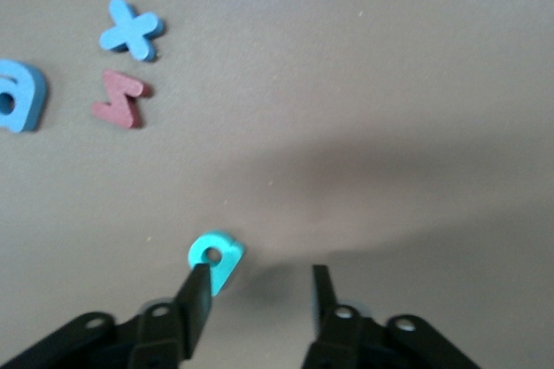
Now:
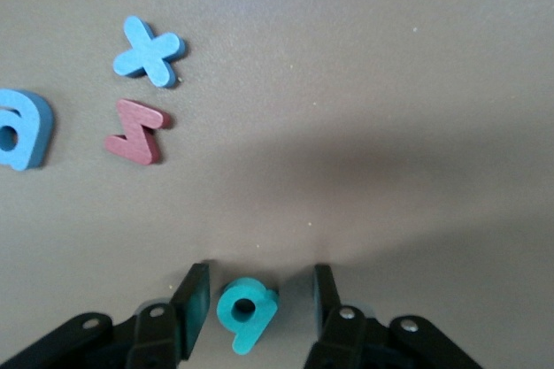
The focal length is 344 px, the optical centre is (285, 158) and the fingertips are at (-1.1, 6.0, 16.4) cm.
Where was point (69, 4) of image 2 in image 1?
out of view
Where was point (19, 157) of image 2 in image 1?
[15, 121]
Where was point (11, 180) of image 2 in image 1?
[8, 141]
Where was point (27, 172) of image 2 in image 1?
[23, 135]
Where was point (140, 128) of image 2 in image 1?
[122, 97]
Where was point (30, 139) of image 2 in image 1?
[26, 105]
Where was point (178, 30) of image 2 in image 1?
[157, 11]
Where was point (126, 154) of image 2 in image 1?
[111, 119]
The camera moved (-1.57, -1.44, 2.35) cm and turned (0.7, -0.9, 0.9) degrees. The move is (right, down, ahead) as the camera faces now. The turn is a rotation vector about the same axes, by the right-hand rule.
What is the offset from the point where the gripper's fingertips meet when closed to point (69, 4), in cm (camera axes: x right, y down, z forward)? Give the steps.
In image 1: out of view, so can't triangulate
Depth ~ 14.7 cm
Right of the camera ~ -9.4 cm
Down from the camera ~ -6.7 cm
From the fingertips = (right, down, depth) - fingertips = (-9.4, -6.7, 14.7) - (-1.1, 6.0, 16.4) = (-8.3, -12.7, -1.7) cm
Between the fingers? no
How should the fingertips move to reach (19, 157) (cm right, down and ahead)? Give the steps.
In image 1: (15, 121)
Lens distortion: small
Without the rotation = (15, 121) rotated by (-0.7, 0.9, -0.9) degrees = (23, 130)
Disparity in y = 130 - 157 = -27 px
Pixels from centre = 130 - 158 = -28 px
Depth = (focal length * move down - pixels from centre * move ahead) / disparity = (344 * (-1.44) - (-28) * 2.35) / (-27) = (-495.36 - (-65.8)) / (-27) = -429.56 / (-27) = 15.9 cm
Right of the camera ~ -12.5 cm
Down from the camera ~ 0.0 cm
From the fingertips = (right, down, depth) - fingertips = (-12.5, 0.0, 15.9) - (-1.1, 6.0, 16.4) = (-11.4, -6.0, -0.5) cm
Between the fingers? no
